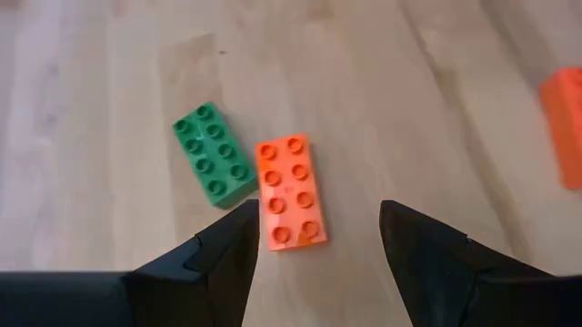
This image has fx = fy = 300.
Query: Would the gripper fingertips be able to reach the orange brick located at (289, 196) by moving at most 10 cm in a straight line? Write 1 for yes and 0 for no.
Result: 1
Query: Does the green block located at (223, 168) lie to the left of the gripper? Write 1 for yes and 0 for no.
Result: 1
